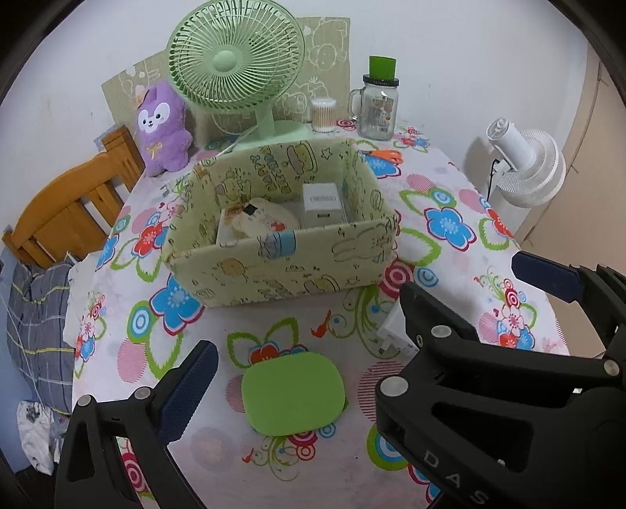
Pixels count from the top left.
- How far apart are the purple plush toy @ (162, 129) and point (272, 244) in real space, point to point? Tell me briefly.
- Estimated: 44.4 cm.
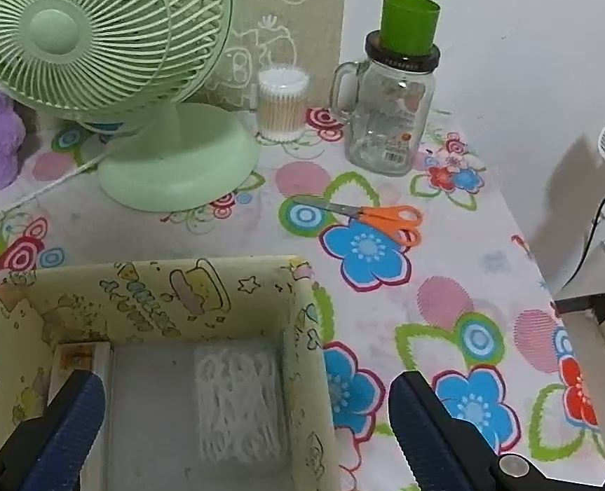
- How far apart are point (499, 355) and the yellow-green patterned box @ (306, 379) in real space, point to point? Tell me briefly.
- Estimated: 20.3 cm.
